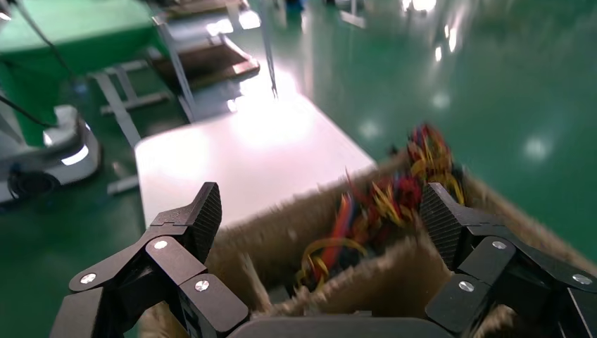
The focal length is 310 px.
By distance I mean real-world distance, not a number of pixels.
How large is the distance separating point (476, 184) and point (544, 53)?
302.7cm

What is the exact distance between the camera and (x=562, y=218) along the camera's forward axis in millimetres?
1364

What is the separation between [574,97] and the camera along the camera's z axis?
2.052 metres

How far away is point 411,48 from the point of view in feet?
8.994

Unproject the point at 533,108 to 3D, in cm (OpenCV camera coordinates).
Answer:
(152.6, -42.3, 199.4)

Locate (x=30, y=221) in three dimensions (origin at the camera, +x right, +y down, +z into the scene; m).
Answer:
(-1.352, 0.245, 1.522)

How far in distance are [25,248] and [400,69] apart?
262.5 centimetres

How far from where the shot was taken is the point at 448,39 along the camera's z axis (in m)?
2.860

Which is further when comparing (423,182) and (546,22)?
(546,22)

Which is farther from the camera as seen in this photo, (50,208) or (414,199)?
(50,208)

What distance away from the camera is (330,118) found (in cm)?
203.8

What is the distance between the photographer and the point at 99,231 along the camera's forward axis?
56.90 inches

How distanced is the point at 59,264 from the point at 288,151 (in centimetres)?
121.7

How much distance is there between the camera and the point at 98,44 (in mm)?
1182

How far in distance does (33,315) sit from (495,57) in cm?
335.5

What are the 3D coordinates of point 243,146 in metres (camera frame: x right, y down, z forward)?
(-0.163, -0.074, 0.885)

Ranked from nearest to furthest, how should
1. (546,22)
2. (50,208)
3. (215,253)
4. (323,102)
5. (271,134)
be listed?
(215,253) < (271,134) < (50,208) < (323,102) < (546,22)

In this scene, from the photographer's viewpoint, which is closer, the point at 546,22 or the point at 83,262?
the point at 83,262

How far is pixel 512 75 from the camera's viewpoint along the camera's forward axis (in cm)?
231.2

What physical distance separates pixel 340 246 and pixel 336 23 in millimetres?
3489

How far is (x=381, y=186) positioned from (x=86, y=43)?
1.307m

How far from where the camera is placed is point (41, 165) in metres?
1.564

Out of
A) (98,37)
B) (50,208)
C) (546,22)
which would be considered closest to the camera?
(98,37)
